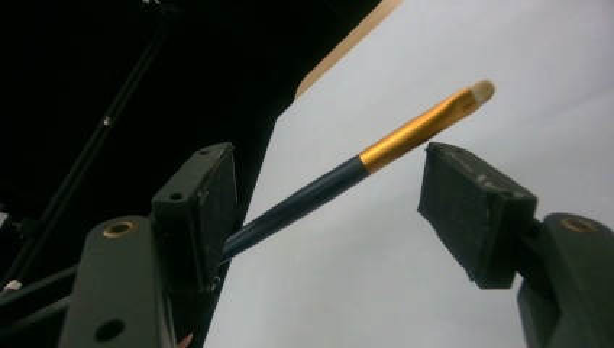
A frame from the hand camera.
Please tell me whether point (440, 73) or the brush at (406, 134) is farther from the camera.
point (440, 73)

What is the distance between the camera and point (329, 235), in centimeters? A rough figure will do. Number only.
30

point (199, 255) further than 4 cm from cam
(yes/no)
yes

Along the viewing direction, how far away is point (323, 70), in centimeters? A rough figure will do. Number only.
56

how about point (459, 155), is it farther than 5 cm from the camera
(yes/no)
yes

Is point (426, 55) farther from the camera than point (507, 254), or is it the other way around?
point (426, 55)

